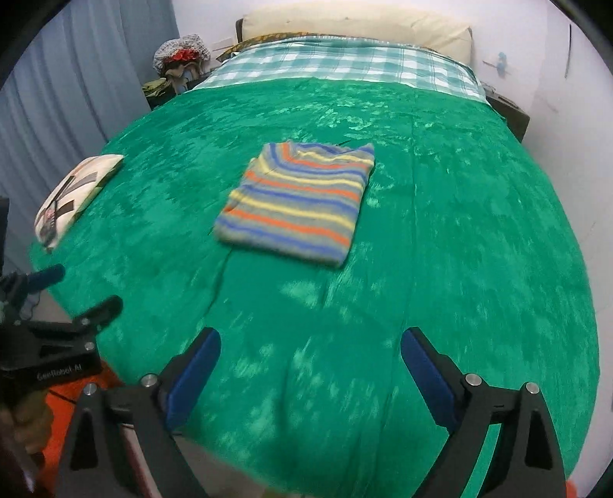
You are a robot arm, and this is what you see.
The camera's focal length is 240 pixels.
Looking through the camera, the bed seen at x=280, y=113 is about 62.2 centimeters away.
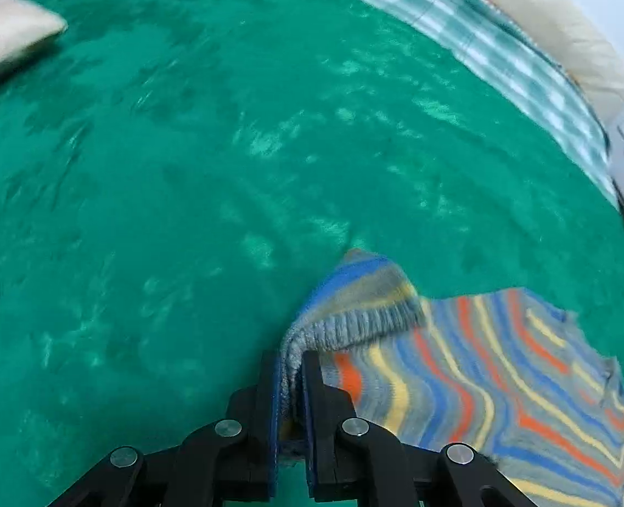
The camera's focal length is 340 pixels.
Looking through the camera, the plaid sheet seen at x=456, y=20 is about 92.5 centimeters away.
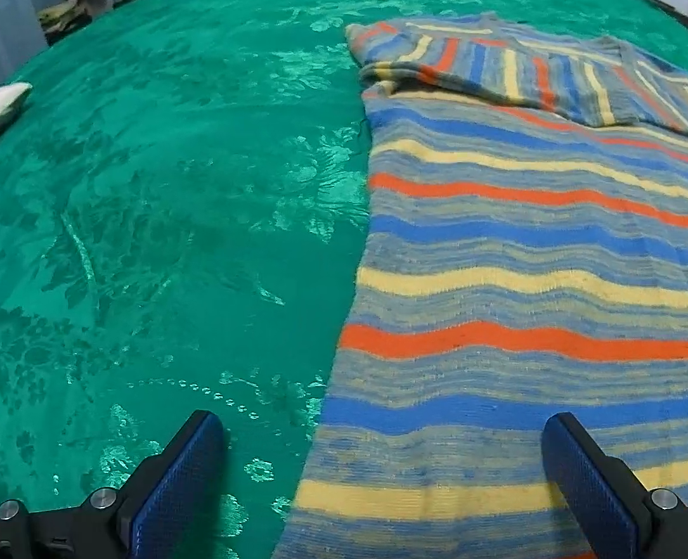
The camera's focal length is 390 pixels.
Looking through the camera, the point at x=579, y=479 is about 7.6 centimeters away.
